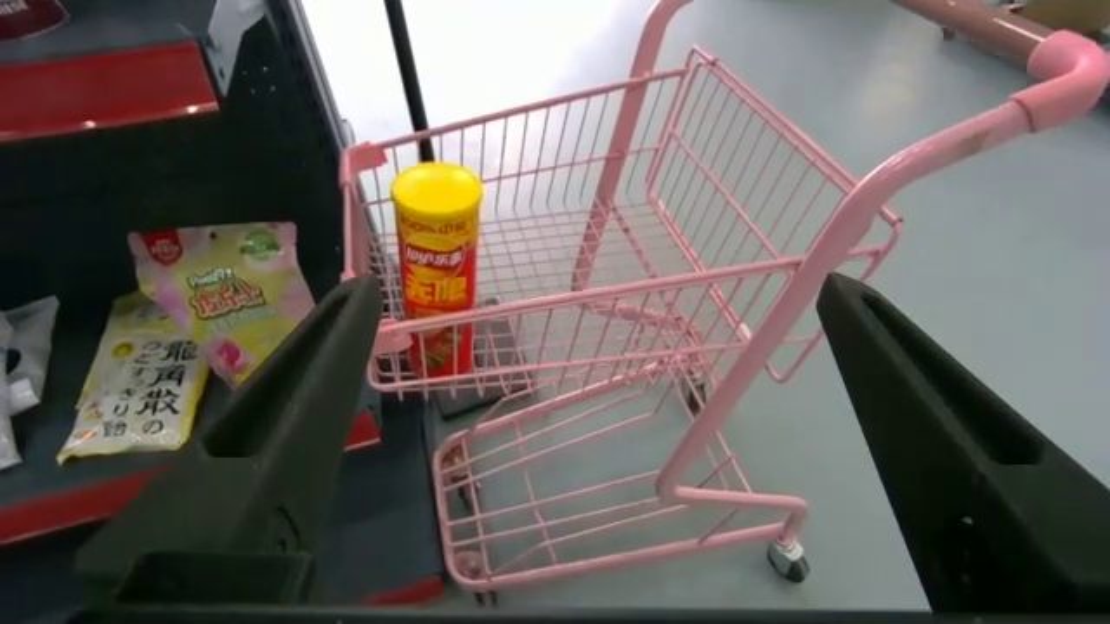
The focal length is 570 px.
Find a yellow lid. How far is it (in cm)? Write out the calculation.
Position in the image: (437, 188)
Endpoints: (392, 191), (481, 191)
Size in pixels = 481 − 392 = 89 px
Actual size ≈ 6.6 cm
Distance from the camera = focal length × actual size ÷ size in pixels = 570 × 6.6 ÷ 89 = 42.3 cm
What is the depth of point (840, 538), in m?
1.076
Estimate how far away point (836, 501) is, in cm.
112.5
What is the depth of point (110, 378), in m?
0.663
